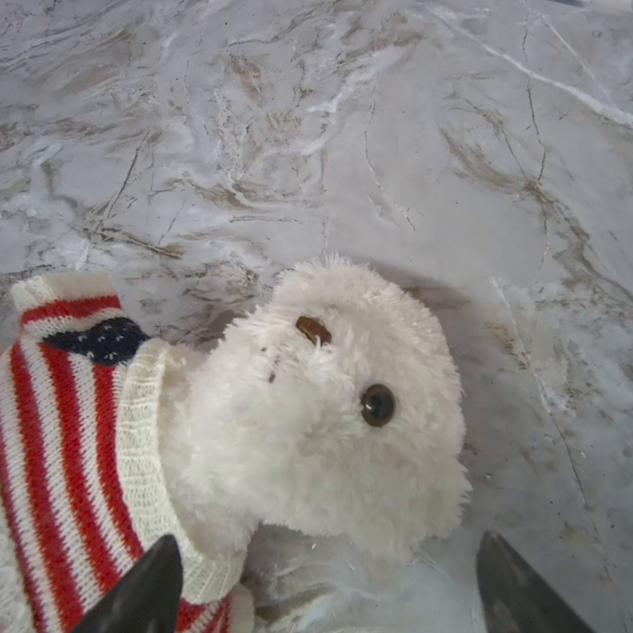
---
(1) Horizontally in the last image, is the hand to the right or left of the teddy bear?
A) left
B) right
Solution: B) right
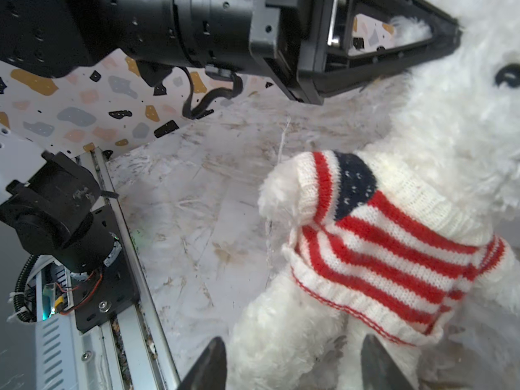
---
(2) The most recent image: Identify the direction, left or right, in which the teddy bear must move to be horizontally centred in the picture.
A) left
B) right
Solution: A) left
